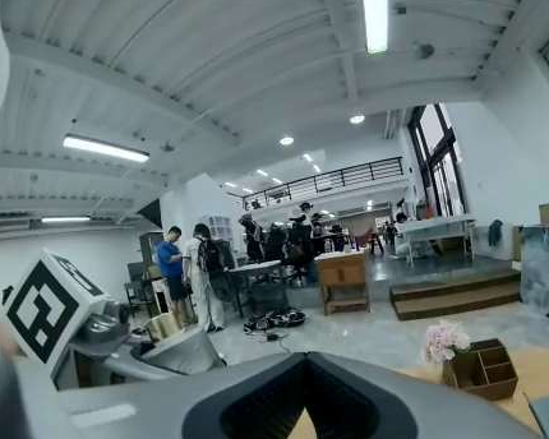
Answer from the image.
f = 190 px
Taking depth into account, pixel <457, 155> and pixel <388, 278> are 128 inches apart.
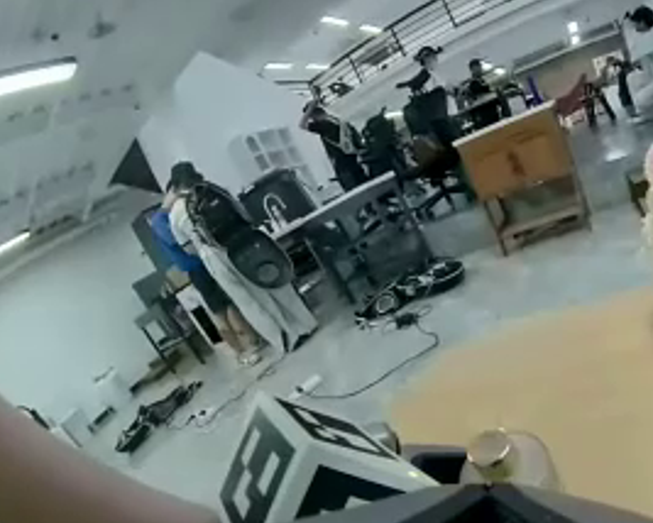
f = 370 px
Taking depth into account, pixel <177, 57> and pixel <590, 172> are 141 inches apart.
